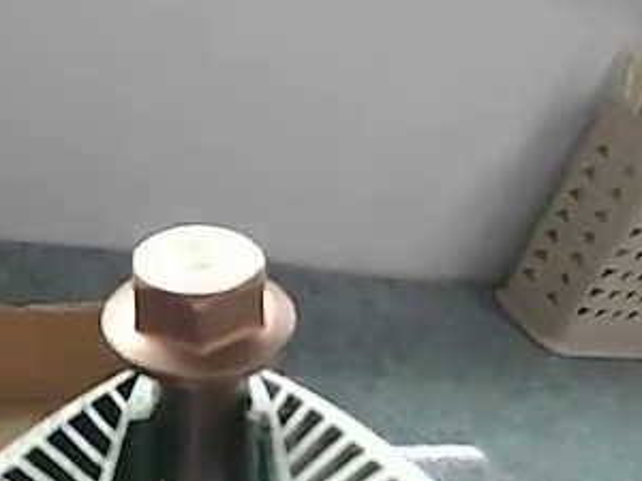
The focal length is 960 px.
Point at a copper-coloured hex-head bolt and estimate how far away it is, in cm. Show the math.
Pixel: (200, 315)
Endpoints: (133, 271), (279, 347)
Span in the image = sqrt((279 - 133)^2 + (347 - 271)^2) = 165 px
Actual span ≈ 2.0 cm
Depth = focal length * actual span / span in the image = 960 * 2.0 / 165 = 11.6 cm
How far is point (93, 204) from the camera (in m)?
0.521
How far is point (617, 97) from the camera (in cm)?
62.1
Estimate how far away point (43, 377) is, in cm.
40.2
